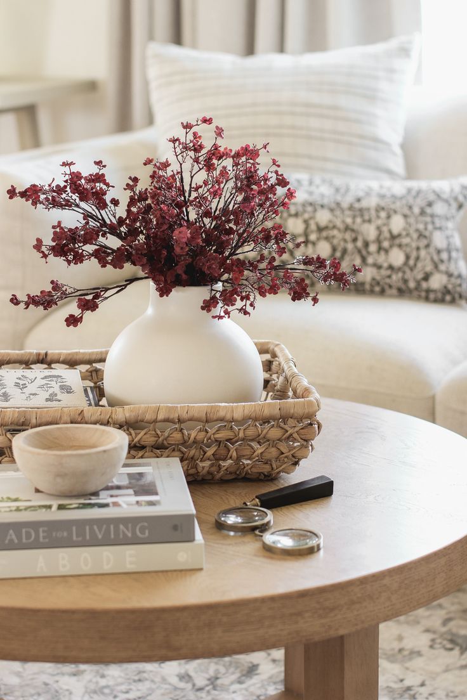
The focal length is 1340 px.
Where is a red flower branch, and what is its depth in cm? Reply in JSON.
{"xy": [181, 229], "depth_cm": 174.4}
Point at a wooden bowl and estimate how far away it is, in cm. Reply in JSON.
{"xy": [71, 457], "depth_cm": 155.2}
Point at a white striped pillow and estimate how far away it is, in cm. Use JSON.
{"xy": [293, 102], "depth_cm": 338.4}
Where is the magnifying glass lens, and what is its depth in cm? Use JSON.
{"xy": [292, 541], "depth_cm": 160.5}
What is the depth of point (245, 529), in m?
1.648
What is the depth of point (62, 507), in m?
1.557
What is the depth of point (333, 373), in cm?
271.3
